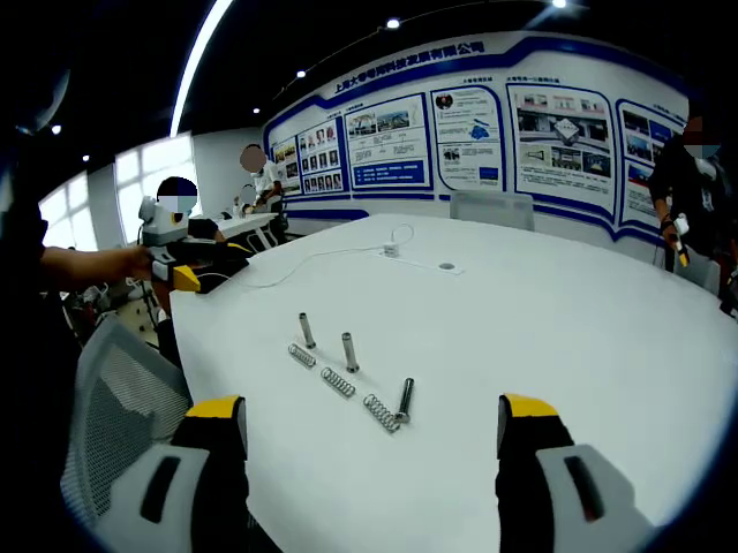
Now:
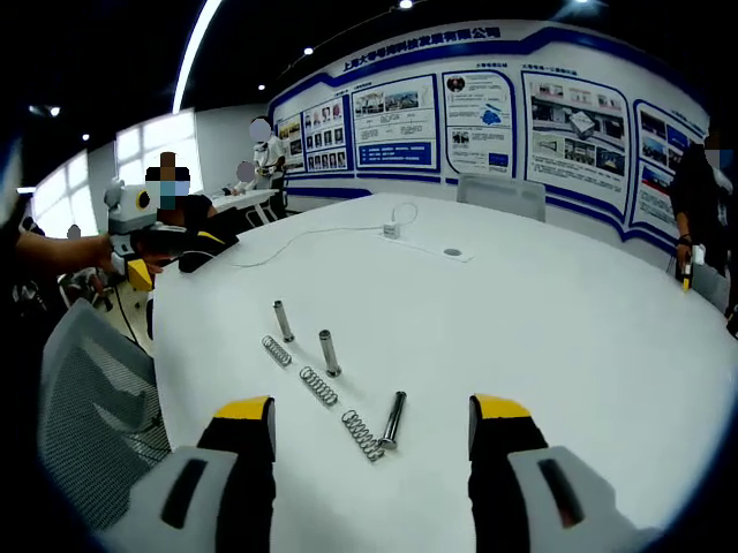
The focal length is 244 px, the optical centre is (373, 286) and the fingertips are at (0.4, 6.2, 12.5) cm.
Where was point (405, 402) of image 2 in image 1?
[413, 386]
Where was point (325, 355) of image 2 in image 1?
[346, 354]
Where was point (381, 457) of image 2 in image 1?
[397, 429]
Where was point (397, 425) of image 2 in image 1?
[409, 404]
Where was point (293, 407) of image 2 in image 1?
[316, 402]
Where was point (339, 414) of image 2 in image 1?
[360, 399]
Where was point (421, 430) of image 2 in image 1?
[428, 406]
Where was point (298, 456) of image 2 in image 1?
[323, 441]
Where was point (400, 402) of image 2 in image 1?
[410, 386]
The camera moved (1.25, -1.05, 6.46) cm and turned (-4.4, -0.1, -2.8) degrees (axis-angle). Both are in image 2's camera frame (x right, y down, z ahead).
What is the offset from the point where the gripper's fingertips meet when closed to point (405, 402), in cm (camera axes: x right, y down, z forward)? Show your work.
Same point in image 1: (413, 386)
Lens distortion: small
Without the rotation = (413, 386) rotated by (4.4, 0.1, 2.8) degrees = (408, 367)
Parallax in y = 367 - 402 = -35 px
Pixels from centre = 367 - 286 = 81 px
Depth = (focal length · move down - pixels from centre · move ahead) / parallax = (244 · (-1.05) - 81 · 6.46) / (-35) = (-256.2 - 523.26) / (-35) = -779.46 / (-35) = 22.3 cm
Right of the camera ≈ 3.2 cm
Down from the camera ≈ 11.6 cm
From the fingertips = (right, down, depth) - fingertips = (3.2, 11.6, 22.3) - (0.4, 6.2, 12.5) = (2.8, 5.4, 9.8) cm
Between the fingers? no
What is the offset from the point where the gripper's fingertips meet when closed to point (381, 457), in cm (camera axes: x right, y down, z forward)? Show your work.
Same point in image 1: (397, 429)
Lens distortion: too large to triangulate
Depth by eye ≈ 16.7 cm
Right of the camera ≈ 0.7 cm
Down from the camera ≈ 14.3 cm
From the fingertips = (right, down, depth) - fingertips = (0.7, 14.3, 16.7) - (0.4, 6.2, 12.5) = (0.3, 8.1, 4.2) cm
Between the fingers? no
